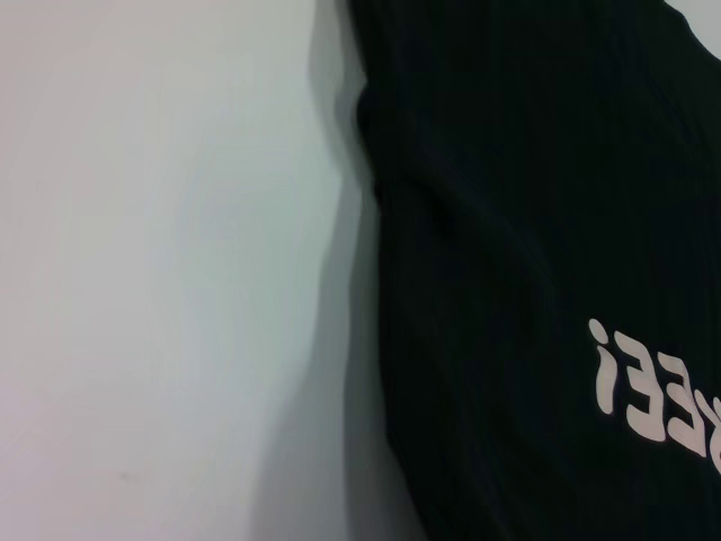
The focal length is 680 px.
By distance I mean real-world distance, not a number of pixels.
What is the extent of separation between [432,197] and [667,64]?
1.391ft

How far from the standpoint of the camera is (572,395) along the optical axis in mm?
296

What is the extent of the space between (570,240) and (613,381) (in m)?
0.07

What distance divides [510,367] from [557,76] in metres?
0.23

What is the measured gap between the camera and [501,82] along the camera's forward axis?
0.36 m

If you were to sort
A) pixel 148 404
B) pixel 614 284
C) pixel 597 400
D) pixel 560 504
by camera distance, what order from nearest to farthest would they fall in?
pixel 148 404
pixel 560 504
pixel 597 400
pixel 614 284

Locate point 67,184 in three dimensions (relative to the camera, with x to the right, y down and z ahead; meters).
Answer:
(-0.076, -0.024, 0.184)

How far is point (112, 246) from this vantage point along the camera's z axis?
0.18 m

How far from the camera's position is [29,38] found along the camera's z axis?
0.20 metres

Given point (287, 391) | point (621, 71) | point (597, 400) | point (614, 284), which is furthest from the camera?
point (621, 71)

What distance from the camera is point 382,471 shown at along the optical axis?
0.709 feet

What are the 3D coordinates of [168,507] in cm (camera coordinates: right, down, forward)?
(-4.5, 5.6, 16.7)

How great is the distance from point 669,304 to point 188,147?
0.31 m

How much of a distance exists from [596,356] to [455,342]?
4.30 inches

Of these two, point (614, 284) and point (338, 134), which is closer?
point (338, 134)

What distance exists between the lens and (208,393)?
0.612ft

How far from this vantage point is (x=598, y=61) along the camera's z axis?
477 millimetres

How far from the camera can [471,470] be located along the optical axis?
22.3cm

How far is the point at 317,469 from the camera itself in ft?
0.66

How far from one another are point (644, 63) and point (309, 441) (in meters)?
0.47

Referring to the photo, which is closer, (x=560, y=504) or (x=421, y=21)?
(x=560, y=504)

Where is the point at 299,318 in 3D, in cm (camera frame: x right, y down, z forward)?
(-1.7, 1.4, 21.8)

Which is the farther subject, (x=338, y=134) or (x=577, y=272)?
(x=577, y=272)
